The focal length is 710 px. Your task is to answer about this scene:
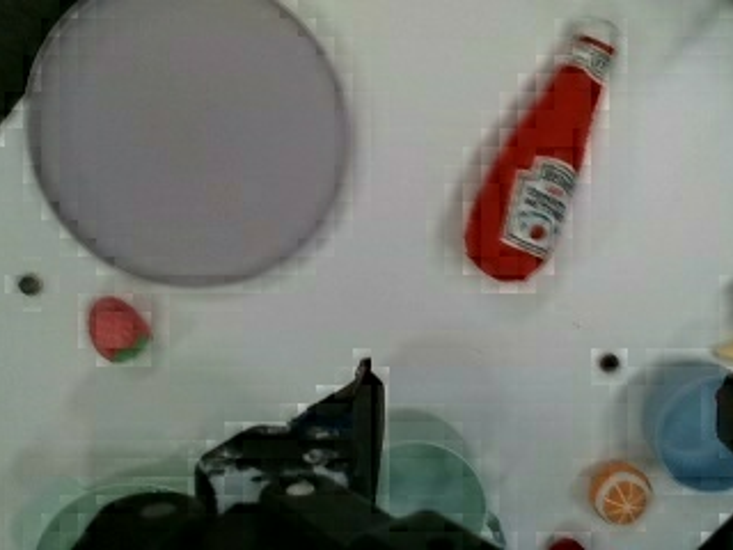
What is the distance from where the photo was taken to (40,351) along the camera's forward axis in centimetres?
54.9

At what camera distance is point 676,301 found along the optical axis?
506 mm

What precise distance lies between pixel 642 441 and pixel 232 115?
37.0 centimetres

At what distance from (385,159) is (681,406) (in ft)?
0.889

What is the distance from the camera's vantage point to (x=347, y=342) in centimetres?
52.6

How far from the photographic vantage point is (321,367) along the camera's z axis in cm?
52.7

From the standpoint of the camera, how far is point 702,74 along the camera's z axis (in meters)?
0.506

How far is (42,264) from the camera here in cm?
54.4

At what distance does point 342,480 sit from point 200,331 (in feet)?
1.465

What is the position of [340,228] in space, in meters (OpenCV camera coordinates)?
(-0.019, -0.035, 0.530)

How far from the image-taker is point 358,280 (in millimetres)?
527

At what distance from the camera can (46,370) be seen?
1.800 ft

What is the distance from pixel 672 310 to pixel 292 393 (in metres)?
0.282

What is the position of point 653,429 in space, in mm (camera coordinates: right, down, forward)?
(201, 108, 492)

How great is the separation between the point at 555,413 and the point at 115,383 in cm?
32.3

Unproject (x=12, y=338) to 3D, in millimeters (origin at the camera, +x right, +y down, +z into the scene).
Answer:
(-260, 46, 548)

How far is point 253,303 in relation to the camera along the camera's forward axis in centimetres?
53.8

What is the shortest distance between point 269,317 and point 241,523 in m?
0.436
